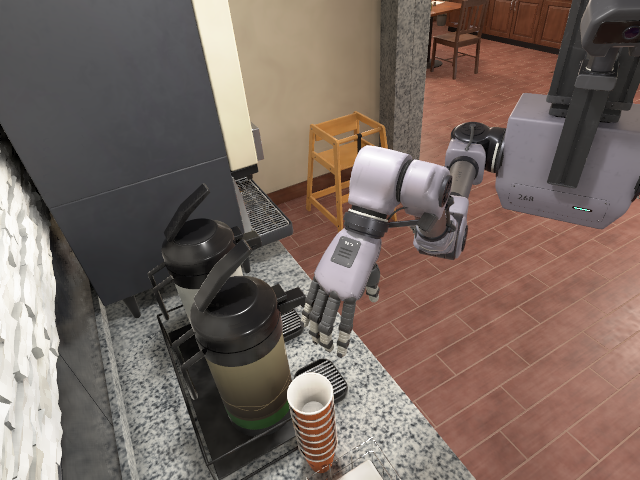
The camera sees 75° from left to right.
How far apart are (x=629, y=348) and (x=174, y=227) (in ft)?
7.654

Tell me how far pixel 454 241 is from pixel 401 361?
5.041 feet

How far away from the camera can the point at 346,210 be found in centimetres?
331.1

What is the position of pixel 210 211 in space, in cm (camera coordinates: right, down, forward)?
(-31.8, -8.3, 121.9)

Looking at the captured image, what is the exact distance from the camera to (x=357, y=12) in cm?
294.9

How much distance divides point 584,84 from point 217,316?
0.765 m

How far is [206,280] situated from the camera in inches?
28.60

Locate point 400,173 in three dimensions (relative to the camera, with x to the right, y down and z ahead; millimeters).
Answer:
(106, -88, 553)

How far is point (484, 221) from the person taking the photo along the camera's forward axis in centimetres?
306.3

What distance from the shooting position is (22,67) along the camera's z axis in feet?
2.758

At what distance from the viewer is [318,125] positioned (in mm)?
2865

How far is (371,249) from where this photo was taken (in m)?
0.577

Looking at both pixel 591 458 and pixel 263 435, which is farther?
pixel 591 458

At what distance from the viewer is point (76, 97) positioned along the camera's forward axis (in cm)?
91.2

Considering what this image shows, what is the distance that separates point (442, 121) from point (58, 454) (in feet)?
14.903

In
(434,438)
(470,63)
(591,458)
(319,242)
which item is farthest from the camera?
(470,63)

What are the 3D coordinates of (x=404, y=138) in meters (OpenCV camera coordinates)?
(0.707, -0.849, 3.506)

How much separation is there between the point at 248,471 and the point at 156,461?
0.708 feet

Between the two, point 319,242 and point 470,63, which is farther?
point 470,63

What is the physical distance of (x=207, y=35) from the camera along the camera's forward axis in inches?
38.46

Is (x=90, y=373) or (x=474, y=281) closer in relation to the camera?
(x=90, y=373)

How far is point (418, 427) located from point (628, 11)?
0.869m

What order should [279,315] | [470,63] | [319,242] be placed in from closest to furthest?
[279,315] → [319,242] → [470,63]
